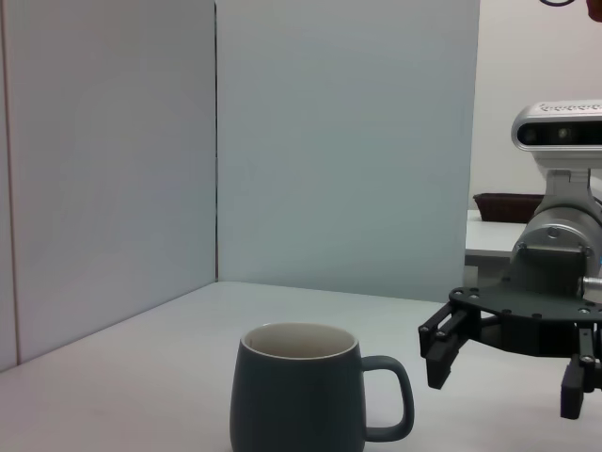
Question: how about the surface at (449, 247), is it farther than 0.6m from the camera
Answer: Yes.

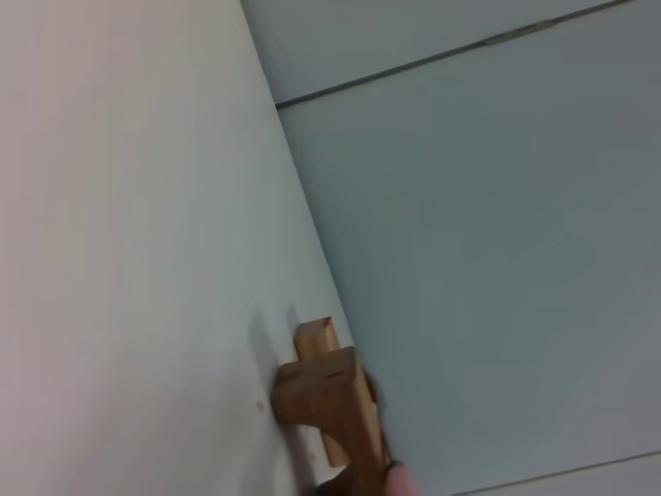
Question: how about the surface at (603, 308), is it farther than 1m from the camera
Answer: No.

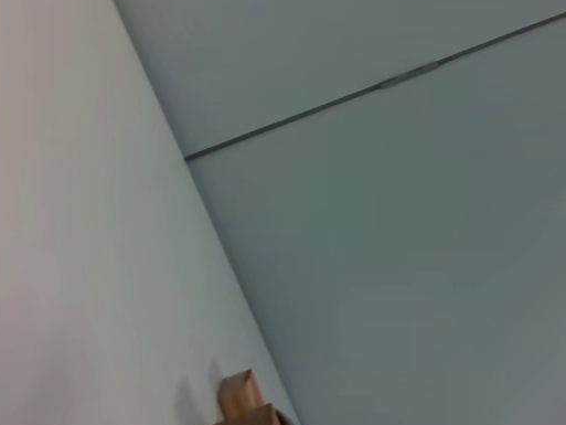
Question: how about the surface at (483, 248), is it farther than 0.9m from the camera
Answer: No.

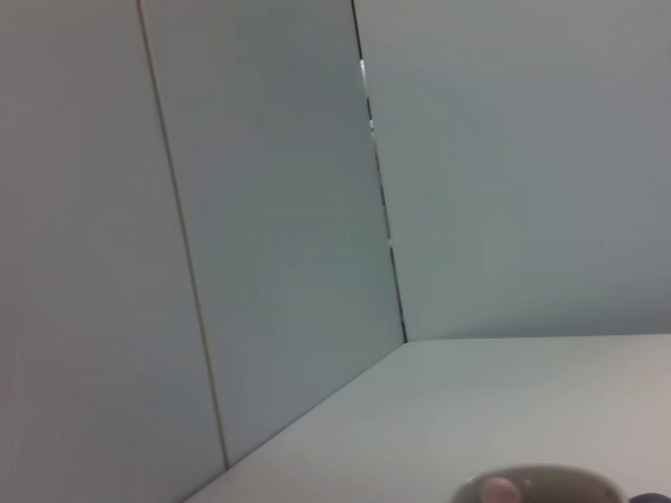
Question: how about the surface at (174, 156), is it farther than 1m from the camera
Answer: No.

